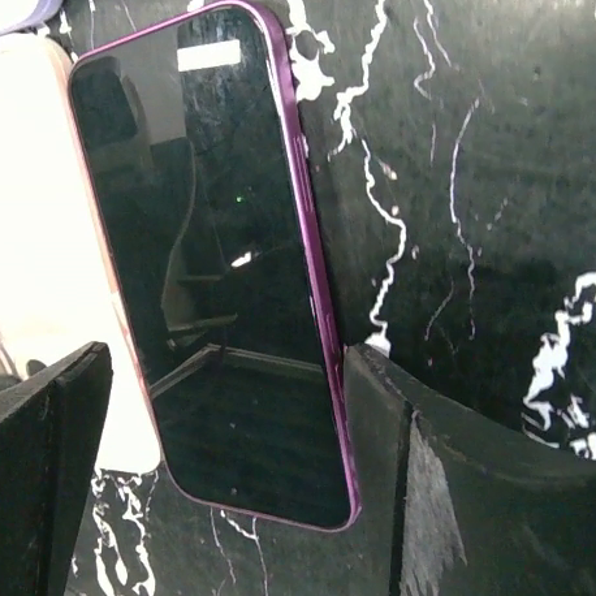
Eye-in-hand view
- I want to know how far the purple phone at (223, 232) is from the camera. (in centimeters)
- Roughly 15 cm.
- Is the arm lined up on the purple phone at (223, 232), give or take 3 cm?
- Yes.
